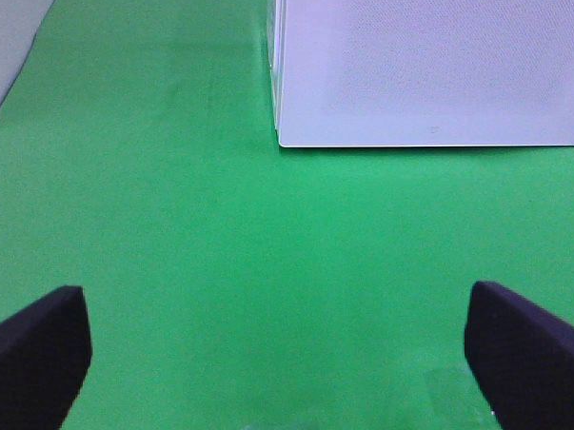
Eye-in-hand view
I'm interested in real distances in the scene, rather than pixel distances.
**Question:** What's the straight distance from point 225,279 over to point 156,227?
**Answer:** approx. 9.3 centimetres

**Question:** I'm trying to figure out if point 84,65 or point 156,227 is closer to the camera. Which?
**Answer:** point 156,227

**Question:** what's the real distance point 38,214 to point 57,158
**Answer:** approx. 8.3 centimetres

